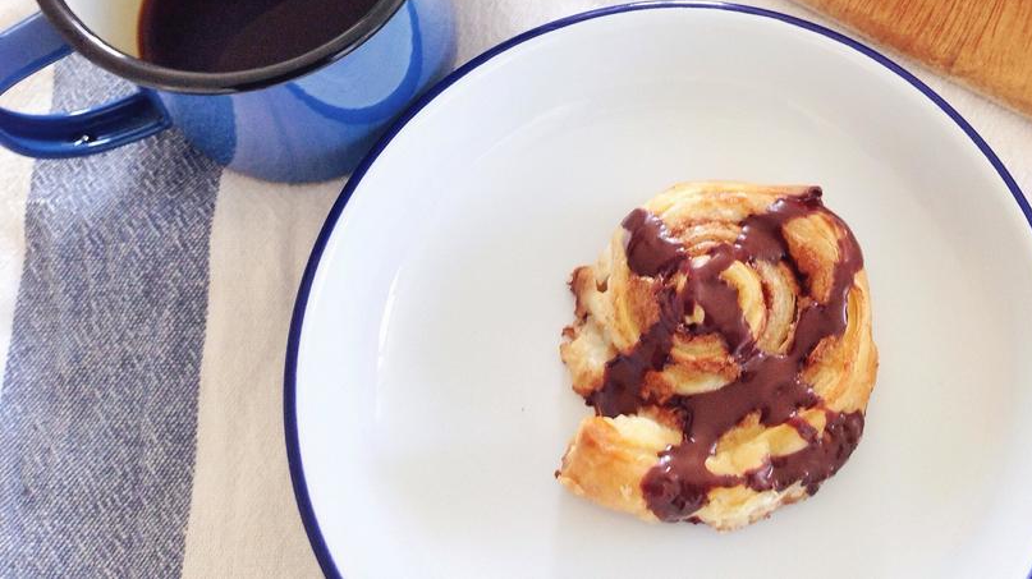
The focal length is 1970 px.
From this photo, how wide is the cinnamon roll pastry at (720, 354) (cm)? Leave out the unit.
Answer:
8.1
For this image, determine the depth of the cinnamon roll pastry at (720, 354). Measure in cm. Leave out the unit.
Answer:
43.9
